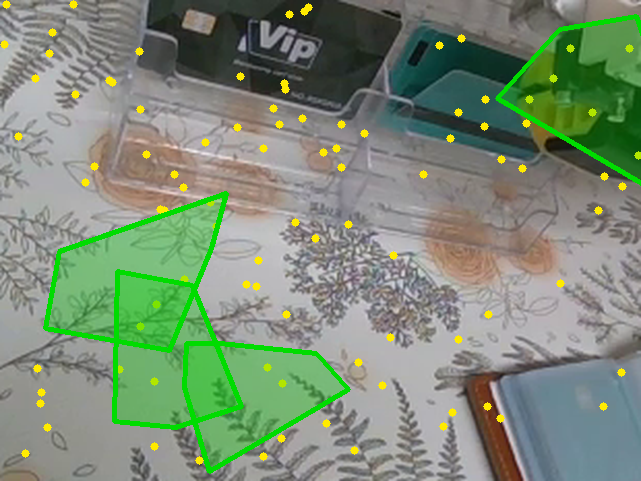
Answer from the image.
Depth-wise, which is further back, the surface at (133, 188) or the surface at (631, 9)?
The surface at (133, 188).
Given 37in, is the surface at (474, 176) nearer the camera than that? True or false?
True.
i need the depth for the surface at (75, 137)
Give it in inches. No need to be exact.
13in.
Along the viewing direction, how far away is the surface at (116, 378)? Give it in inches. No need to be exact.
11in.
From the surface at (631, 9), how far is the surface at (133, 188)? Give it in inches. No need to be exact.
8in.
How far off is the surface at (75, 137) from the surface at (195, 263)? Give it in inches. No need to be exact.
3in.
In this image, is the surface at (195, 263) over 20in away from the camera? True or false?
False.
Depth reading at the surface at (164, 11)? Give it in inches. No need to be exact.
12in.
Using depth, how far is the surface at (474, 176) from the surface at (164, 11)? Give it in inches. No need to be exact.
7in.
